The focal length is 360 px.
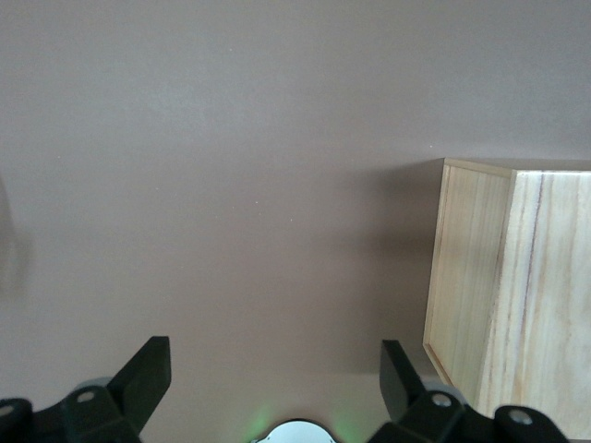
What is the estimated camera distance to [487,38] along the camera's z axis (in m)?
0.542

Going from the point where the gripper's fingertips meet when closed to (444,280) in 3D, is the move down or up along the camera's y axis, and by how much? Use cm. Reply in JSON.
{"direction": "down", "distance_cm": 2.7}

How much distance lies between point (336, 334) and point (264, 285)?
164mm

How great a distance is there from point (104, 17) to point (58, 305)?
20.15 inches

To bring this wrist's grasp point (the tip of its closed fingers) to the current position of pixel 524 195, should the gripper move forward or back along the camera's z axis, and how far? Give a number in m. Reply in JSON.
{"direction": "forward", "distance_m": 0.217}

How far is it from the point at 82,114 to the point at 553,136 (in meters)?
0.769

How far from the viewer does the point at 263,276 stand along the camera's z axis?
2.112 ft

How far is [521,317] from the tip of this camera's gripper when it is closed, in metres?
0.374

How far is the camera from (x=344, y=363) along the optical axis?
0.680 metres

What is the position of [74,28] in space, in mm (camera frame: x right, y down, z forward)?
(-350, -309, 555)

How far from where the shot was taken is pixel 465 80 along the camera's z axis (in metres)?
0.558

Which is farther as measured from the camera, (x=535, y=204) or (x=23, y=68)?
(x=23, y=68)

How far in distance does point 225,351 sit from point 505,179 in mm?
550

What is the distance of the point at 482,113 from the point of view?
0.568 m

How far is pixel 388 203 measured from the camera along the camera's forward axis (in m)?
0.606

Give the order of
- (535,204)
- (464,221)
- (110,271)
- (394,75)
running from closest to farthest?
1. (535,204)
2. (464,221)
3. (394,75)
4. (110,271)

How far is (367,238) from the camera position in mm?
622

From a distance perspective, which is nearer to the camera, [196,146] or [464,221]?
[464,221]

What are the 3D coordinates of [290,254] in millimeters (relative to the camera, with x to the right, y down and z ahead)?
(-14, 51, 632)

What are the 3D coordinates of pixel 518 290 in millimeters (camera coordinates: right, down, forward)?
(253, 75, 408)

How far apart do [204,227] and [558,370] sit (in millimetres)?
546

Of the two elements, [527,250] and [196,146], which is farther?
[196,146]

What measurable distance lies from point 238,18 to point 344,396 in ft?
2.277

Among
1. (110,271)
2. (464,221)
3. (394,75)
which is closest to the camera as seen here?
(464,221)

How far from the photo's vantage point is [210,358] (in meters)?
0.686

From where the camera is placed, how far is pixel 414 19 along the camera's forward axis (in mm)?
539

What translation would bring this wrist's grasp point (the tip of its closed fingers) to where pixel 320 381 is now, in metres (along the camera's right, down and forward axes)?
(0.054, 0.241, 0.527)
